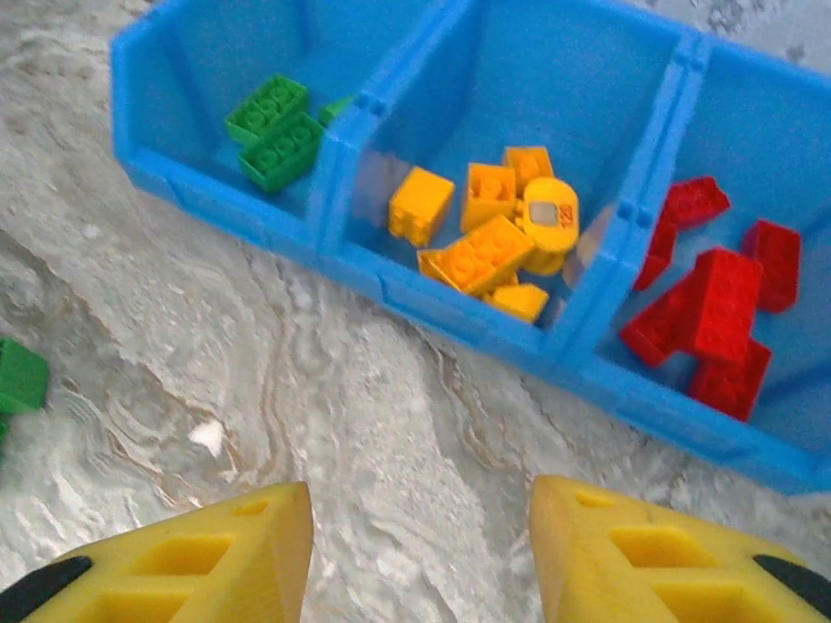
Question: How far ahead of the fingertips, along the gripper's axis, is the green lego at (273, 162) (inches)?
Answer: 12.1in

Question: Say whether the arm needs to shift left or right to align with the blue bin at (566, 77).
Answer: Right

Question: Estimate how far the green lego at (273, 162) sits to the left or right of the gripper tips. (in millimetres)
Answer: 104mm to the left

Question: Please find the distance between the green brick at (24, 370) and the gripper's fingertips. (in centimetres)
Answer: 29.6cm

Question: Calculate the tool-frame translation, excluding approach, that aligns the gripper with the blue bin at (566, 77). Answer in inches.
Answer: 4.4in to the right; 2.8in up

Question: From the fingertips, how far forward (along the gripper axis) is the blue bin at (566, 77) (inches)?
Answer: 13.6in

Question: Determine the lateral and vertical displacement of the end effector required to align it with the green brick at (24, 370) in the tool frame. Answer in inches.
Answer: 8.8in to the left; 3.2in down

